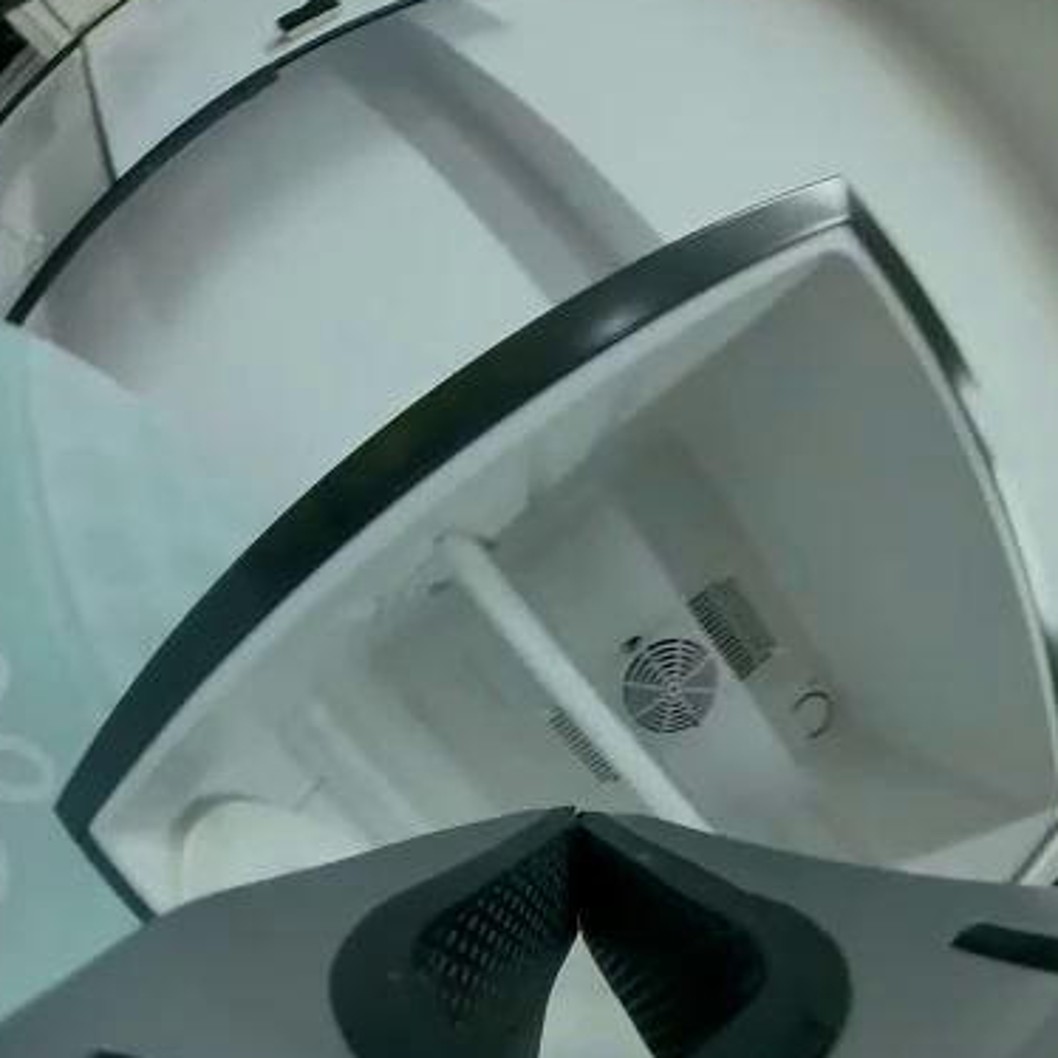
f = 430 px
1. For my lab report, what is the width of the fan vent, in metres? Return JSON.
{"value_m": 0.08}
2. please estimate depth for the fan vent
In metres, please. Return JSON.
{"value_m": 0.33}
